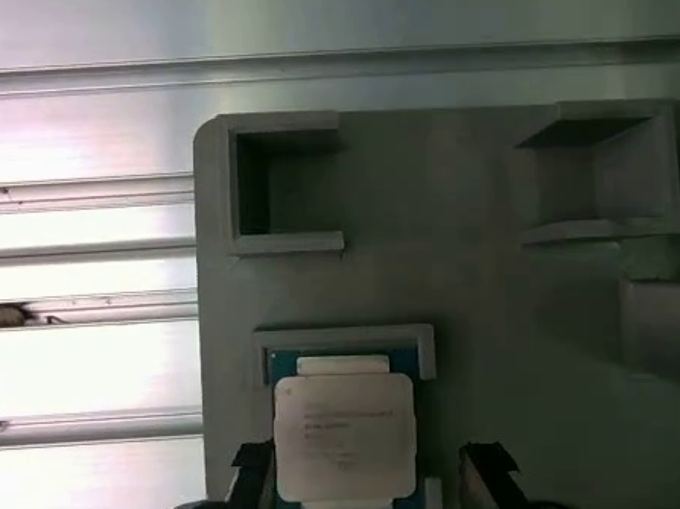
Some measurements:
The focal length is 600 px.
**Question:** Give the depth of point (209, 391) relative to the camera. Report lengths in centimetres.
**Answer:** The depth is 19.8 cm.

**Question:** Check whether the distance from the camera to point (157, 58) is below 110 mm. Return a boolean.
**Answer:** False

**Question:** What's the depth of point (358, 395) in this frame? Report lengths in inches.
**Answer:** Close to 7.3 in.

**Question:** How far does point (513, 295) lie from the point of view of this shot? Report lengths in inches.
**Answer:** It's 7.9 in away.

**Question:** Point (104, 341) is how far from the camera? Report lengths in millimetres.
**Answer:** I'd say 204 mm.

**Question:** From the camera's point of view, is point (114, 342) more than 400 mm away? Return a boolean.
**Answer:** False

